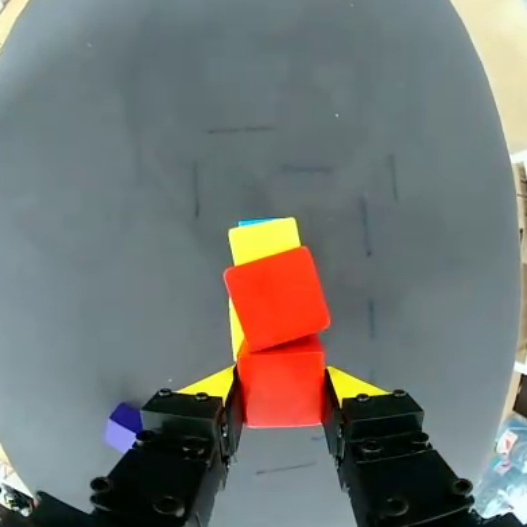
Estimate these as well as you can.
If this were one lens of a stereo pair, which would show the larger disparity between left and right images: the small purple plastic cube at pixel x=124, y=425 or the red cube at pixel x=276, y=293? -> the red cube
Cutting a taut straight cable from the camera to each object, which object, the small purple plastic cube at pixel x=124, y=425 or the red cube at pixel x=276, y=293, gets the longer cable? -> the small purple plastic cube
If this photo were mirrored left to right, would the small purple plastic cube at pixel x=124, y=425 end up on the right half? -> yes
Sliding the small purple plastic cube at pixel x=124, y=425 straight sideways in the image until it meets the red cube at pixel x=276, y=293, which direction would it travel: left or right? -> right
